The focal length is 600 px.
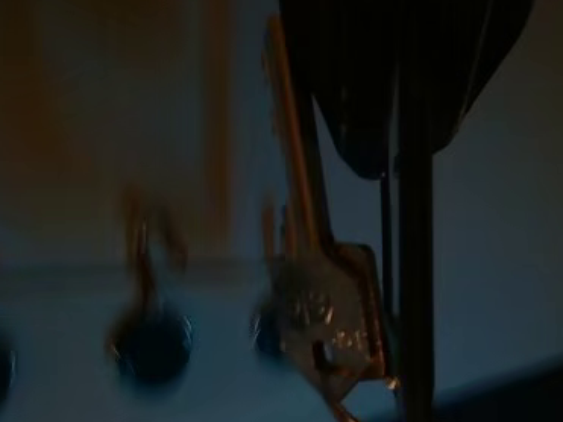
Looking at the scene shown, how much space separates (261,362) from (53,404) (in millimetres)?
64

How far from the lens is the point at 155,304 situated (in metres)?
0.167

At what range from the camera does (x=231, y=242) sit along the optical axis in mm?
184

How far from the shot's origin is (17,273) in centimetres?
14.5

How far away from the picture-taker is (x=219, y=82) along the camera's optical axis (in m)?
0.183

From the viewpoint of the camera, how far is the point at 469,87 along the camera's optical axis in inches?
3.06

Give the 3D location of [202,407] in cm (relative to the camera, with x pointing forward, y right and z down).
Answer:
(17.7, -2.3, 5.8)

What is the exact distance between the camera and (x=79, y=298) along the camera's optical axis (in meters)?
0.154

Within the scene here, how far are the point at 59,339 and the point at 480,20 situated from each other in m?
0.124

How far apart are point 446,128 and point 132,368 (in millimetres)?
115

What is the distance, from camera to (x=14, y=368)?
5.67 inches

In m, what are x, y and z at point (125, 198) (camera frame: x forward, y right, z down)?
(0.163, -0.041, -0.003)

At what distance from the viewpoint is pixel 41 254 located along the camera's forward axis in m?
0.149

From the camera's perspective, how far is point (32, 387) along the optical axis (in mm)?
146

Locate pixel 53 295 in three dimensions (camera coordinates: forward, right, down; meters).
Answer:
(0.150, -0.055, 0.021)

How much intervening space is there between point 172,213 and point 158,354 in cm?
3.9

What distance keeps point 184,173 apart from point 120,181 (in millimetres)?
19
